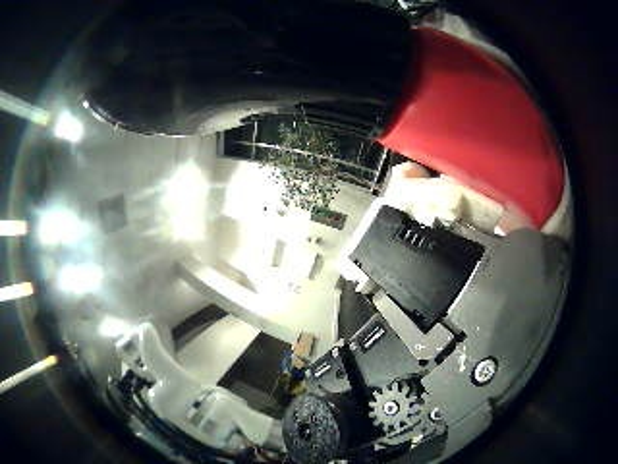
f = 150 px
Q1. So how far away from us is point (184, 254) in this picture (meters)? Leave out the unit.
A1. 3.162

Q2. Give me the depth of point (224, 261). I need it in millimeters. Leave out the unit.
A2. 4066

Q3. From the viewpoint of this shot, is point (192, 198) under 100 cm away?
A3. No

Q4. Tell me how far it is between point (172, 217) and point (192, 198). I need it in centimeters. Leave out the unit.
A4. 68.8

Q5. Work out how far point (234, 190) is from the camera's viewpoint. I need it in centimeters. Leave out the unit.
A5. 345.9

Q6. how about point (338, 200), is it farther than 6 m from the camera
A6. No

